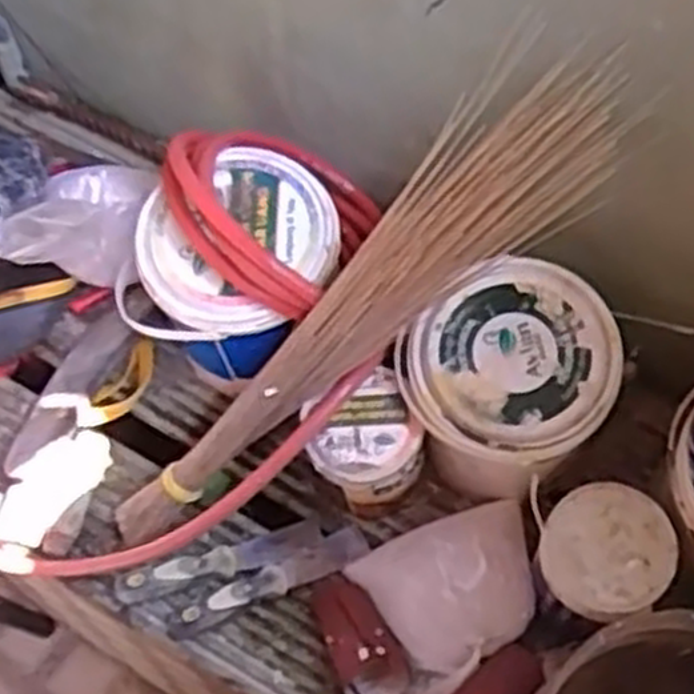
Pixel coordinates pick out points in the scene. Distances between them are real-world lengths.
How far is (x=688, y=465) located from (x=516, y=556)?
195 millimetres

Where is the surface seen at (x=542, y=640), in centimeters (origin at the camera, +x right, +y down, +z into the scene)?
(18.1, 27.1, 96.0)

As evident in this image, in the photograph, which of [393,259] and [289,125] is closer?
[393,259]

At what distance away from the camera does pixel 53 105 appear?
4.181ft

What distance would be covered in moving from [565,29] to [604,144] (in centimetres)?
9.1

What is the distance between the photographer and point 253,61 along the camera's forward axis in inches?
43.46

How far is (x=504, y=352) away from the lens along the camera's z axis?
35.46 inches

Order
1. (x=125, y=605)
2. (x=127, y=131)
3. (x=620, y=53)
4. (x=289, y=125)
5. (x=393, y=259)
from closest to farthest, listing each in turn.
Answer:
1. (x=620, y=53)
2. (x=393, y=259)
3. (x=125, y=605)
4. (x=289, y=125)
5. (x=127, y=131)

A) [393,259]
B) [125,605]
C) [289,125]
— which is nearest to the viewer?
[393,259]

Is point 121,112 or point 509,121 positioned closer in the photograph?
point 509,121

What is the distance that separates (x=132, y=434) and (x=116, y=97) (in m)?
0.410

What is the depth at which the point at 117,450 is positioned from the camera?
1.081 m

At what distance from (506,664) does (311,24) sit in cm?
64.2

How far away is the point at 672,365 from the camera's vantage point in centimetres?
105.6

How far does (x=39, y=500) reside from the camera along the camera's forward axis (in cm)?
101.9

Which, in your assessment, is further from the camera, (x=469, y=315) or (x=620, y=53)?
(x=469, y=315)

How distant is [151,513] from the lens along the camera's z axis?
1.008 m

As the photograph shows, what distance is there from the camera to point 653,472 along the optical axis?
105.6 centimetres

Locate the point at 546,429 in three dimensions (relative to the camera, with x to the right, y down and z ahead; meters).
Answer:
(0.170, 0.070, 0.879)

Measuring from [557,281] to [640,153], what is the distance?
17.6 cm

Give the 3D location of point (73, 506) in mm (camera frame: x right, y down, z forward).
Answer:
(-265, 155, 1029)

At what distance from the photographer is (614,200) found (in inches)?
31.27

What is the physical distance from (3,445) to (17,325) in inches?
5.02
